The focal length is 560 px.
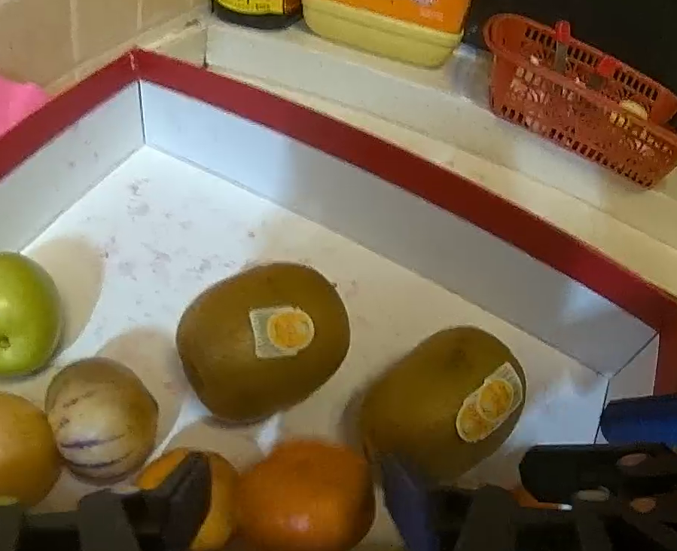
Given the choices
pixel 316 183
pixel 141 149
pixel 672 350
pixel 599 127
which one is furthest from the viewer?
pixel 599 127

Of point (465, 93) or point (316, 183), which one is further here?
point (465, 93)

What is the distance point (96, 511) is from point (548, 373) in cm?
22.9

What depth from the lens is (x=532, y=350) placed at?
0.27 meters

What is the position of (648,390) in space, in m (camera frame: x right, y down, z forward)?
(0.137, 0.047, 0.216)

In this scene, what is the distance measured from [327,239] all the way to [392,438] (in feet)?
0.42

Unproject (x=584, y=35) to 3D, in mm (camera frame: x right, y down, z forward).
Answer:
(238, -235, 469)

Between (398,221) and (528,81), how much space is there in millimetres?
227

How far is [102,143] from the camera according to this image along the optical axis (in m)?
0.28

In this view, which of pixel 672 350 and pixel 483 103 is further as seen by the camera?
pixel 483 103

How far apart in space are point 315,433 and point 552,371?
123 millimetres

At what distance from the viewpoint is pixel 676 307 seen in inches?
8.64

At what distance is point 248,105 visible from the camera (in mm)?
263

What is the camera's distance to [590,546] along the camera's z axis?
0.243ft

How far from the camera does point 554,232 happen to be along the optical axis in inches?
9.09

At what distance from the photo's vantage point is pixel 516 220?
237mm

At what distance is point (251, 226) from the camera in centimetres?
28.7
